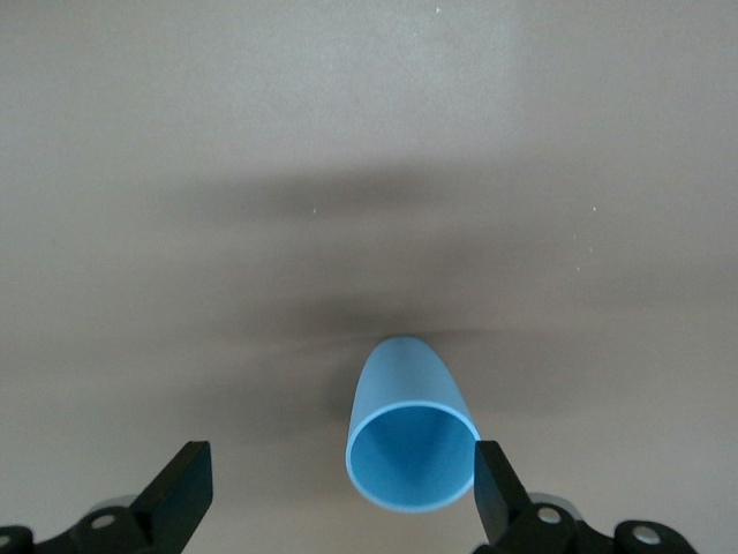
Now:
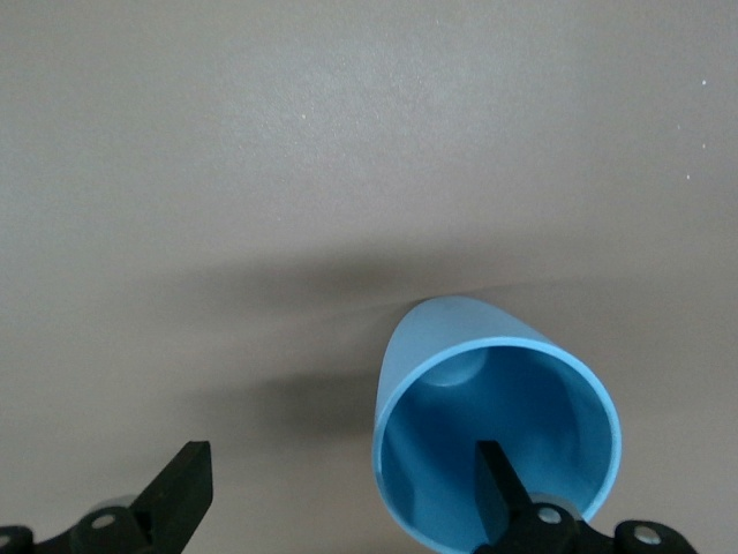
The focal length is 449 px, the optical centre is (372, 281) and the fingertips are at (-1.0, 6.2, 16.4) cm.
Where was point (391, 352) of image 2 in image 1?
[361, 387]
